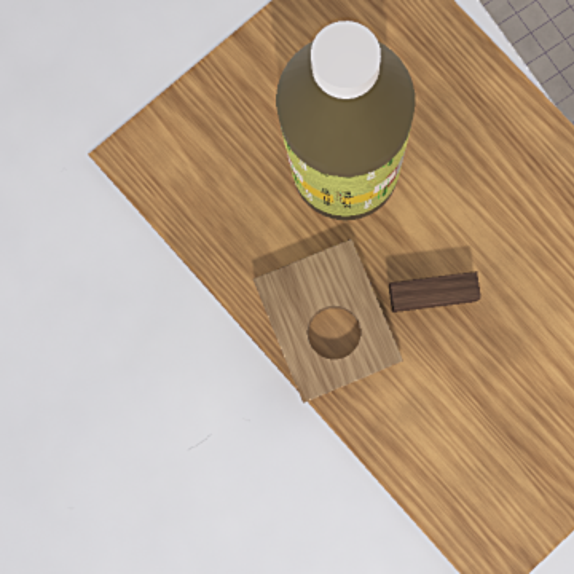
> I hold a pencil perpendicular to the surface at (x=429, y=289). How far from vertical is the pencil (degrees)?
0 degrees.
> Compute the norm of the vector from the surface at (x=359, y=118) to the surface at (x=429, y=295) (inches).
6.1in.
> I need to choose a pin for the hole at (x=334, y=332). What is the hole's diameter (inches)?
1.3in.
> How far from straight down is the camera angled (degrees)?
8 degrees.
